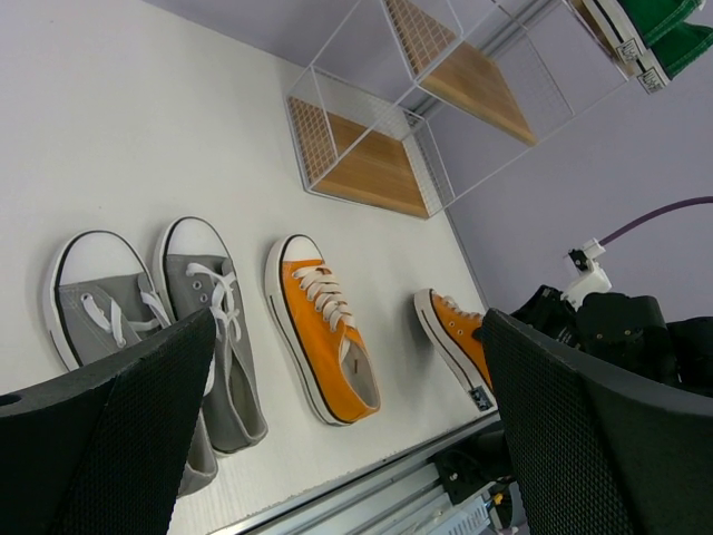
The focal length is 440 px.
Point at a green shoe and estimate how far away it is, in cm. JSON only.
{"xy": [632, 25], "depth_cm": 44.2}
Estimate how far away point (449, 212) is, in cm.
97.6
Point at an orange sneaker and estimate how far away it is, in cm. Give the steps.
Location: (313, 317)
Edges: (281, 241), (357, 420)
Span in the image = sqrt((357 - 281)**2 + (420 - 241)**2) = 194 px
Physical span ~ 23.4 cm
Depth = focal length * physical span / span in the image = 440 * 23.4 / 194 = 53.1 cm
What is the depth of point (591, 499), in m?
0.084
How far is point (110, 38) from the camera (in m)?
0.560
